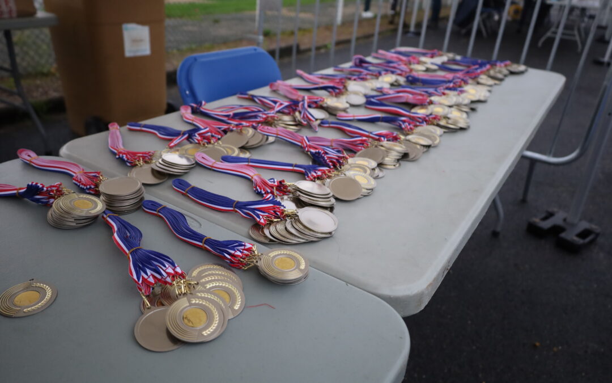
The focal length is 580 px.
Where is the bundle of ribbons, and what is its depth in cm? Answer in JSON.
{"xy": [199, 239], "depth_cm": 79.6}
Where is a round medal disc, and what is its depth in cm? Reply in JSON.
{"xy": [195, 319], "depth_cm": 66.8}
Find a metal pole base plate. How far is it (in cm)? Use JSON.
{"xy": [564, 230], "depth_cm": 219.2}
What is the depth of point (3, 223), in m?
0.820
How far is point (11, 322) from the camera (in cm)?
66.0
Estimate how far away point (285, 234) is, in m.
0.826
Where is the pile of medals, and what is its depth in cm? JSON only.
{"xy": [190, 308], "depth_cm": 67.8}
